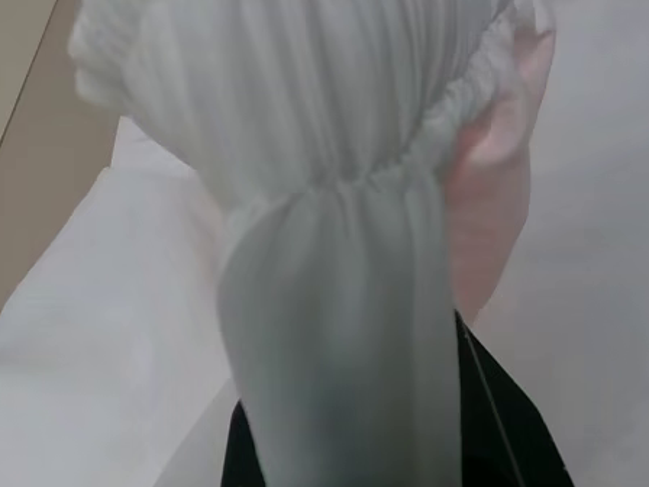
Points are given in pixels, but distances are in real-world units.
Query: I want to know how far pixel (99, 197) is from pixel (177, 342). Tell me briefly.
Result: Looks like 0.08 meters.
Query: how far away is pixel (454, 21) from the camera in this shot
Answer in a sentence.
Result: Its depth is about 0.07 meters.
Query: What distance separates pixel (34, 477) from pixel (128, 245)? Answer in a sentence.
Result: I get 0.09 meters.
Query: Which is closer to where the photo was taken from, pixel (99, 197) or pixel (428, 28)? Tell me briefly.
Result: Pixel (428, 28).
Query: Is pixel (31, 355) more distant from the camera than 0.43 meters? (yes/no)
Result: No
